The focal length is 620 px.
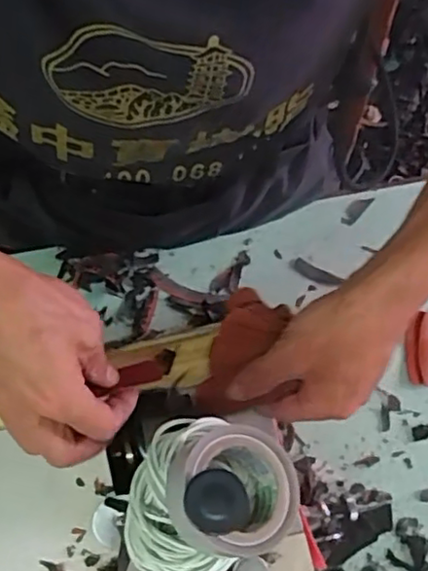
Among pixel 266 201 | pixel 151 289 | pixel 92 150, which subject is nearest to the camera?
pixel 92 150

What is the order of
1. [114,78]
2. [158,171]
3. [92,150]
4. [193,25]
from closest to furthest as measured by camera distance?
[193,25]
[114,78]
[92,150]
[158,171]

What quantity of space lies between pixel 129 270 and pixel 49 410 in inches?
10.62

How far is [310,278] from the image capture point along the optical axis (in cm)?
60.9

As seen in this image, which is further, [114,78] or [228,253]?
[228,253]

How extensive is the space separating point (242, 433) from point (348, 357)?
15.3 cm

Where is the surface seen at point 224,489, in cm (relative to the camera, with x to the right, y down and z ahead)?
(0.4, 7.3, 21.6)

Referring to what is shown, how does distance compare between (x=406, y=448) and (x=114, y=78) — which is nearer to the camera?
(x=114, y=78)

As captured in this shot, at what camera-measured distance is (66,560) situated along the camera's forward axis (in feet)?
1.312

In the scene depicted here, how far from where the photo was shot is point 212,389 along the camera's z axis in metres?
0.430

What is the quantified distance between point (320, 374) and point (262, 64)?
6.99 inches

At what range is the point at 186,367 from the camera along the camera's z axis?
439 mm

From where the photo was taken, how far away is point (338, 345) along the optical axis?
0.376 meters

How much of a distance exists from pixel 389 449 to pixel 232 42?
16.22 inches

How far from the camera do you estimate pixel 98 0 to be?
0.266m

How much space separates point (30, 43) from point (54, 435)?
21.0 cm

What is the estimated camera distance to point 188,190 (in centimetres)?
43.9

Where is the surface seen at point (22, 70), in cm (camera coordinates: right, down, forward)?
(-9.5, -10.5, 31.6)

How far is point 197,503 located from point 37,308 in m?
0.162

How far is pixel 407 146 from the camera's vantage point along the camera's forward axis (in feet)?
4.751

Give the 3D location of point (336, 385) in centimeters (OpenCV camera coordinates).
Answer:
(7.5, 6.2, 38.3)

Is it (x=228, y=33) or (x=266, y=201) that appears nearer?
(x=228, y=33)

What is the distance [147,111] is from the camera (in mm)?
344
